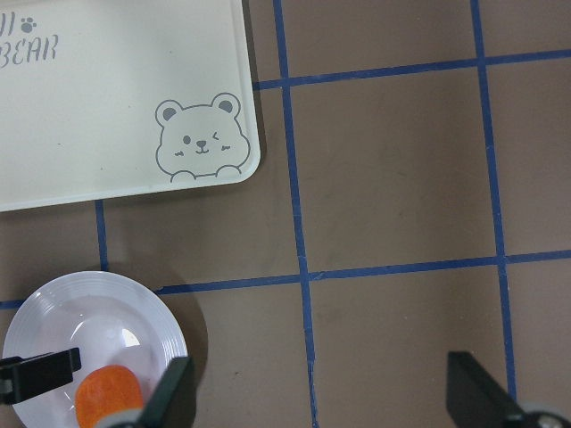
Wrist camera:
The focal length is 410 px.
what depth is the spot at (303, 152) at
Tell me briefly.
About 50 cm.
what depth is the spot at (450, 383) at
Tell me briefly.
About 14 cm.
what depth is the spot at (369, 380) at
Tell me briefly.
About 50 cm.
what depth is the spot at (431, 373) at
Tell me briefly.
About 50 cm.
